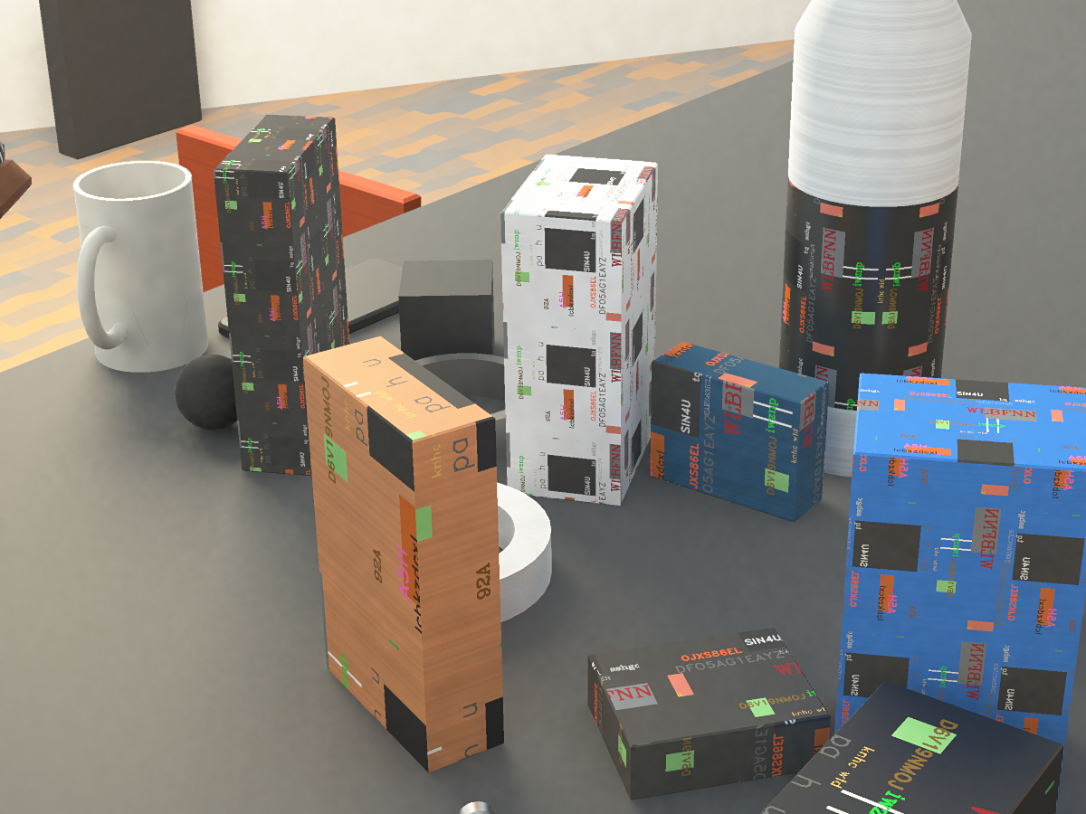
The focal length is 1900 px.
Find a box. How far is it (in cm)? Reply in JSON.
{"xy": [738, 430], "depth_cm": 98.1}
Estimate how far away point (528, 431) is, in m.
0.993
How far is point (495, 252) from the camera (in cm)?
132.0
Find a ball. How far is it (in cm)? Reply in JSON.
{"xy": [207, 392], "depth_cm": 105.9}
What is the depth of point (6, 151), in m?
3.996
